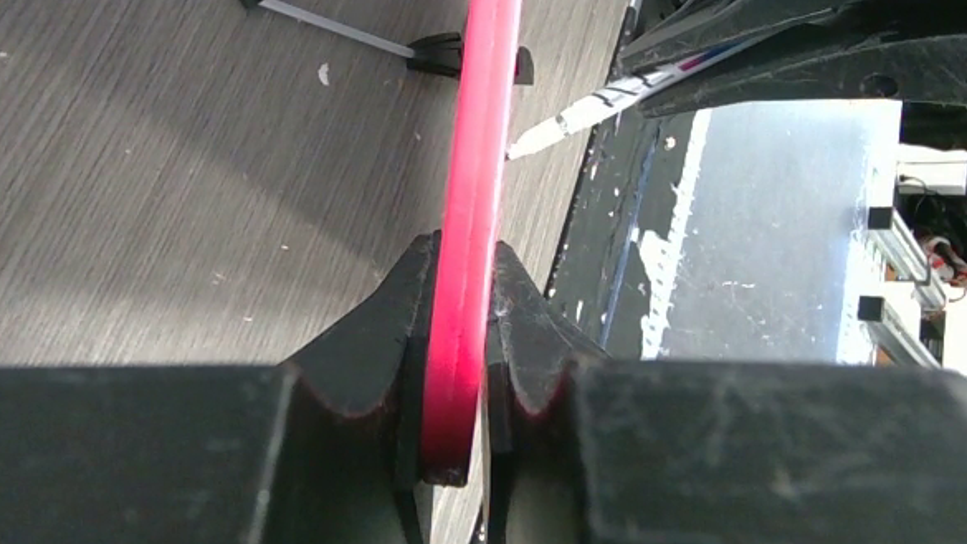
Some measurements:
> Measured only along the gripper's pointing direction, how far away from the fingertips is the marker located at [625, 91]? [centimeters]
9.3 centimeters
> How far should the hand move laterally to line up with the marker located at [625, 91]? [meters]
right by 0.056 meters
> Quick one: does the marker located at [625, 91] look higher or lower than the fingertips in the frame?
higher
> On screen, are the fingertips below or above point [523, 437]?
above
